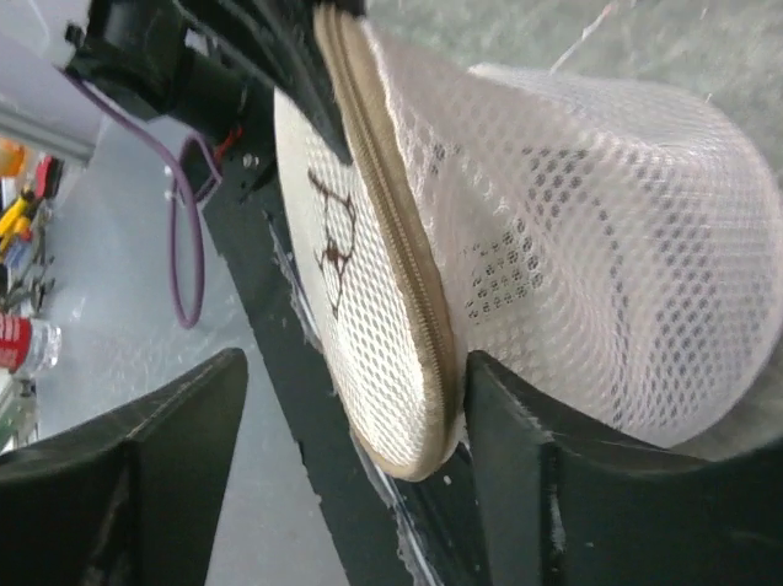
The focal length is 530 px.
[request] Hit the bag located at (x=547, y=226) from its left side, as seen in the image: would it move toward the picture's middle?
[reply] No
[request] To slide the bag located at (x=547, y=226) away from the centre of the photo, which side of it should I push, right or left?
[reply] Left
